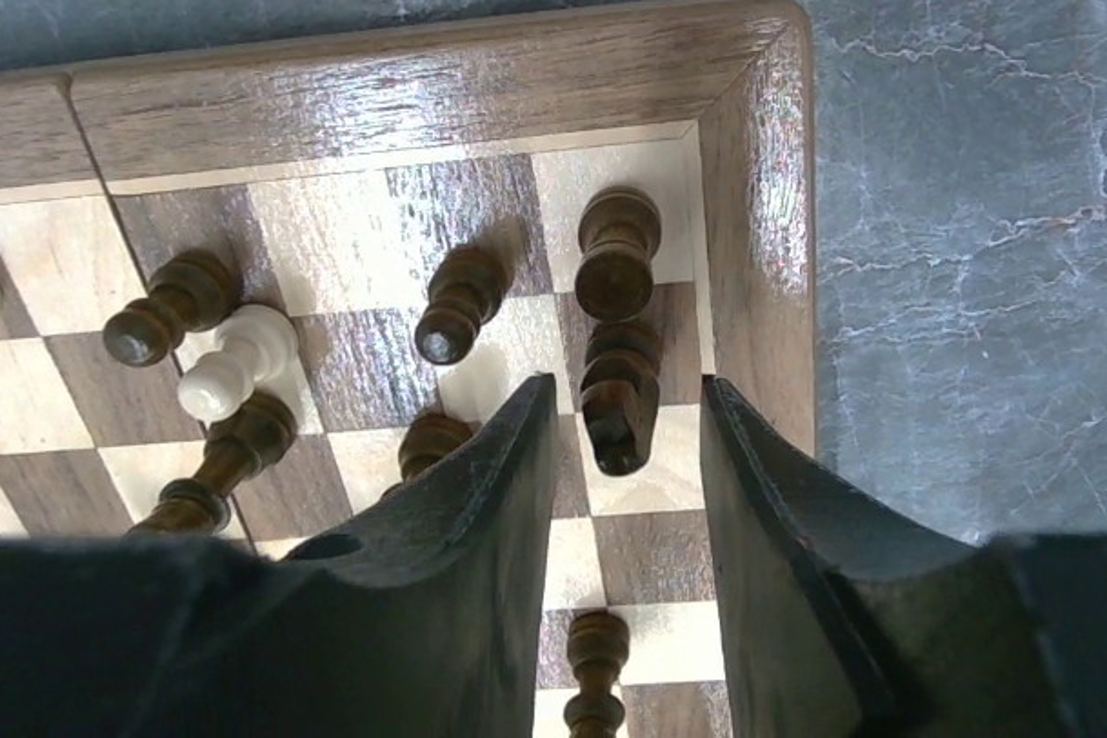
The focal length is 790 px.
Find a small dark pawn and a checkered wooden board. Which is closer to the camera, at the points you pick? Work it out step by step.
Small dark pawn: at (195, 288), depth ≈ 15.9 cm
Checkered wooden board: at (33, 437), depth ≈ 18.7 cm
Comparison: 15.9 < 18.7
Answer: small dark pawn
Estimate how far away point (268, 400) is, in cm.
17.8
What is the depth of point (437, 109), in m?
0.151
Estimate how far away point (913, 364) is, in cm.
20.1
